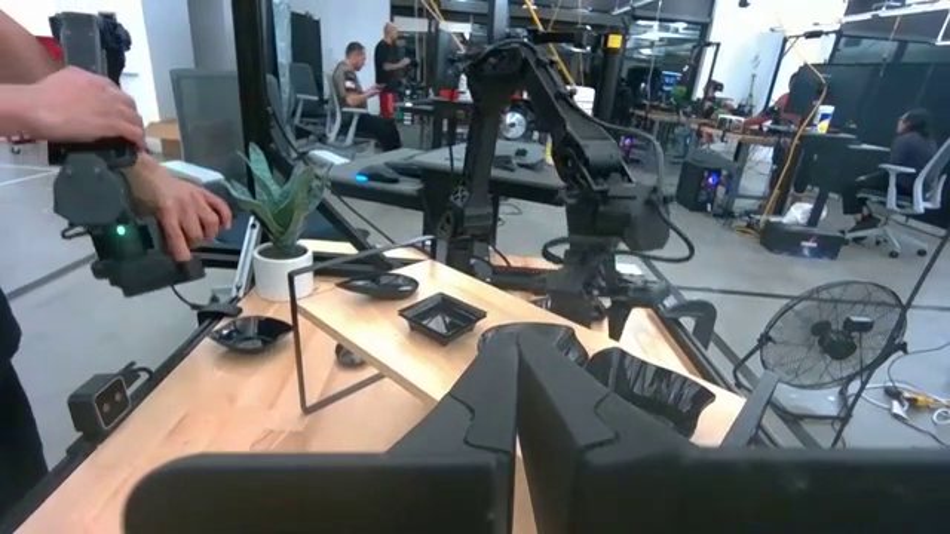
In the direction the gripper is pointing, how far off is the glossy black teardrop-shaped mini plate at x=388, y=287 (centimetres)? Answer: 37.0 cm forward.
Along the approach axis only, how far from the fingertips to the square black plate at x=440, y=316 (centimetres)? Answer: Estimated 31.8 cm.
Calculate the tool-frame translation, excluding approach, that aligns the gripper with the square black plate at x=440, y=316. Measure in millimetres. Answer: The sideways and vertical offset from the gripper's axis to the square black plate at x=440, y=316 is 41 mm to the left and 147 mm down.
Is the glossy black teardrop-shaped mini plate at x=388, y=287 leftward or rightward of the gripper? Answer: For the glossy black teardrop-shaped mini plate at x=388, y=287, it's left.
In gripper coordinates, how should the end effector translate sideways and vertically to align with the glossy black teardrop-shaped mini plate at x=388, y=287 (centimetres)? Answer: The in-plane displacement from the gripper axis to the glossy black teardrop-shaped mini plate at x=388, y=287 amounts to 9.8 cm to the left and 13.8 cm down.
